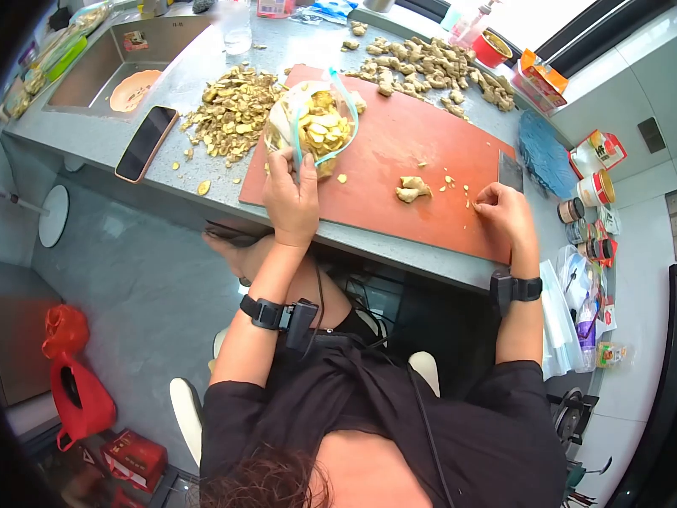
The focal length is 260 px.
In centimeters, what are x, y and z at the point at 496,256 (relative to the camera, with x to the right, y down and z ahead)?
(29.6, 0.6, 42.4)

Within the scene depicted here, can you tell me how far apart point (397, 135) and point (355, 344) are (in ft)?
1.31

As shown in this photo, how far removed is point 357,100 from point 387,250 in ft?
0.86

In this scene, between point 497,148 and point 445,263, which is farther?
point 497,148

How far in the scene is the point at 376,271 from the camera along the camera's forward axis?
3.750 feet

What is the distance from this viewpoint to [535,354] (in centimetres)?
30.0

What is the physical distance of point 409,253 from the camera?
40.0 centimetres

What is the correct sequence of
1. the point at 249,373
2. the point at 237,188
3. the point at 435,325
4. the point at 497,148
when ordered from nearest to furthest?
1. the point at 249,373
2. the point at 237,188
3. the point at 497,148
4. the point at 435,325

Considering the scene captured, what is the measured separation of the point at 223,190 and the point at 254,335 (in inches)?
8.52

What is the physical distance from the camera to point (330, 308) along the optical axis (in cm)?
53.2

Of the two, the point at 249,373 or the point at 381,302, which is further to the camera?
the point at 381,302

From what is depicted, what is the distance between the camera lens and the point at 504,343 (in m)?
0.34

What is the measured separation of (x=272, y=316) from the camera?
0.32 m

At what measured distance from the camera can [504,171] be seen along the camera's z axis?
46.1cm

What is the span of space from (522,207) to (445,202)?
13.6 cm

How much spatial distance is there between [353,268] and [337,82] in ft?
3.05

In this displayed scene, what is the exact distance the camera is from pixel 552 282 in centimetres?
42.2

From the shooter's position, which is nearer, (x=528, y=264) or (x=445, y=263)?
(x=528, y=264)

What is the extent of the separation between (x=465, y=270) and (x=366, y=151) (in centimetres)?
26.7

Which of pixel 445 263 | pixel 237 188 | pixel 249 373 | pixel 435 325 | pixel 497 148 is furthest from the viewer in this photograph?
pixel 435 325

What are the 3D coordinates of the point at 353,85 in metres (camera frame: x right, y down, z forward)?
(0.021, -0.327, 0.426)

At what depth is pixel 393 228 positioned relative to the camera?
1.279 ft

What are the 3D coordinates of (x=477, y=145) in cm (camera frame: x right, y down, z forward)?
(29.1, -23.3, 46.1)
